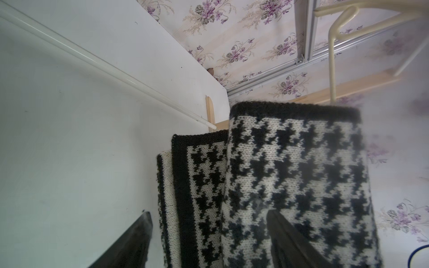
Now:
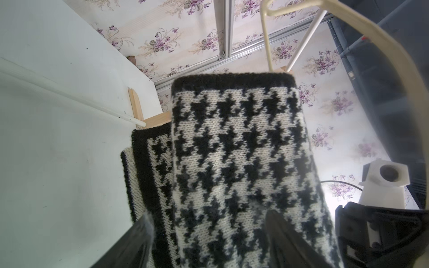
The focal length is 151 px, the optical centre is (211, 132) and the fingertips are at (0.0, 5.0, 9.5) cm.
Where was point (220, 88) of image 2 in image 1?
[281, 117]
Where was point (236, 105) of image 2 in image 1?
[296, 135]
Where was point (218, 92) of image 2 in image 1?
[279, 121]
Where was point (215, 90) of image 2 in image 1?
[276, 118]
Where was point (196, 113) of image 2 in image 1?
[256, 138]
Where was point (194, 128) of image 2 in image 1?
[252, 151]
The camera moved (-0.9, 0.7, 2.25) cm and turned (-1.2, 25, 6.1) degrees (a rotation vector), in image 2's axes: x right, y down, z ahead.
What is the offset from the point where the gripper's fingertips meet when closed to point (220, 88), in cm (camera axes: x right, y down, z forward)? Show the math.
Match in image 1: (281, 117)
Lens distortion: small, but non-square pixels can throw off triangulation
Depth ≈ 11.3 cm
Right of the camera ≈ 0.7 cm
Down from the camera ≈ -3.1 cm
From the fingertips = (right, down, depth) - fingertips = (0.7, -3.1, 11.3) - (0.0, 5.0, 9.5) = (0.7, -8.1, 1.8) cm
Between the fingers? no
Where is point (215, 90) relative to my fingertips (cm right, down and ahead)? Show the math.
Match in image 1: (276, 118)
Lens distortion: small, but non-square pixels can throw off triangulation
Depth ≈ 11.2 cm
Right of the camera ≈ 0.2 cm
Down from the camera ≈ -2.9 cm
From the fingertips = (right, down, depth) - fingertips = (0.2, -2.9, 11.2) - (0.0, 5.0, 9.5) = (0.2, -7.9, 1.7) cm
Between the fingers? no
